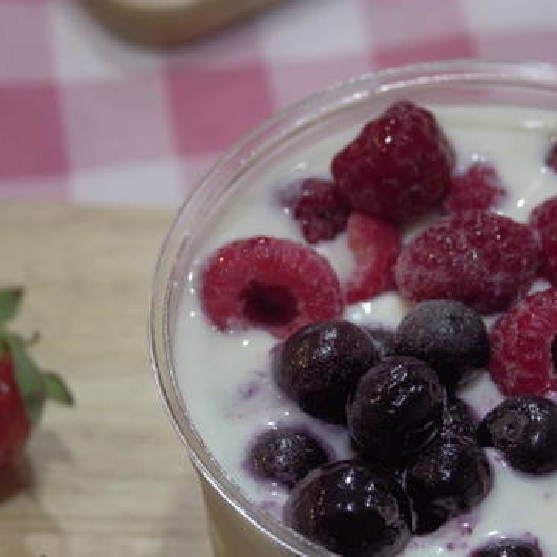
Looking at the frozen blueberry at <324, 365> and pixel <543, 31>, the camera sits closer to the frozen blueberry at <324, 365>.
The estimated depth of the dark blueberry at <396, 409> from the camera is 27 cm.
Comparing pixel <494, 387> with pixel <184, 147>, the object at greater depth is pixel <184, 147>.
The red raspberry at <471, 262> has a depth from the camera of 29 cm.
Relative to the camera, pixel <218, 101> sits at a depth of 43 cm.
